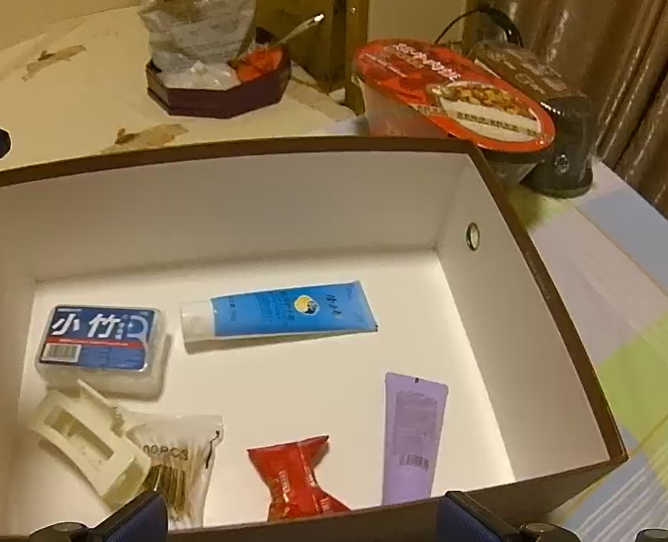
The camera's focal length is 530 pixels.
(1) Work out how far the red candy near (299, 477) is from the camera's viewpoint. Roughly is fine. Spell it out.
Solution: two hundred eighty-five millimetres
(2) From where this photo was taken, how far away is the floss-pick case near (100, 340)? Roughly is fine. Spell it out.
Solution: three hundred twenty-six millimetres
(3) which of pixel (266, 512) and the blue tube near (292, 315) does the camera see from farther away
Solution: the blue tube near (292, 315)
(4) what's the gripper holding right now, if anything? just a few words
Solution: nothing
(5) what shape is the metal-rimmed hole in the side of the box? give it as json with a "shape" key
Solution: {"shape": "round"}
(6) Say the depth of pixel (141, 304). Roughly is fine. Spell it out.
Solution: three hundred eighty-five millimetres
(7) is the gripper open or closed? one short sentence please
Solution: the gripper is open.
